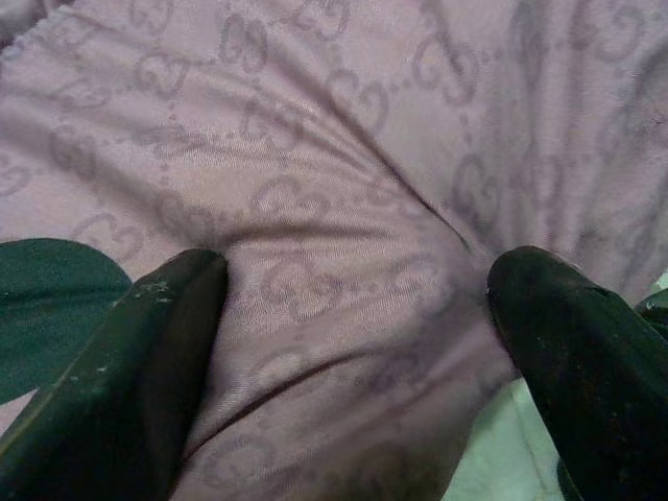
### Along the optical axis, what's the offset from the point at 631,338 to the point at 423,70? Report lengths in meters. Leave out the unit.
0.043

### what depth is the mauve blanket at 334,156 at
Report lengths in meters. Leave out the unit.
0.102

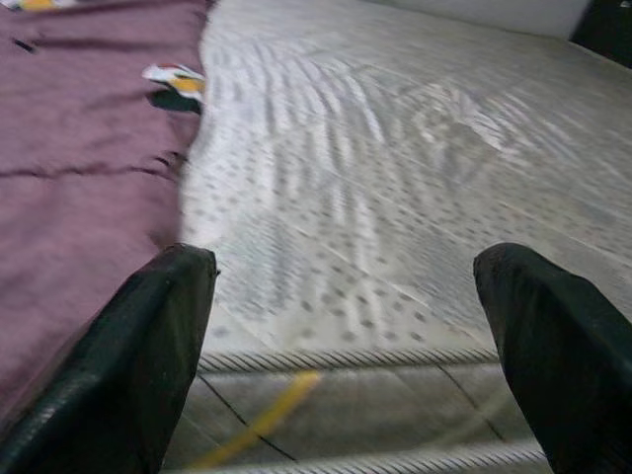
### Along the optical axis, what's the offset from the point at 404,200 to the point at 434,146? Report lengths in meters. Leave out the unit.
0.111

### what depth is the mattress at 375,197 at
Report lengths in meters. Leave out the unit.
0.386

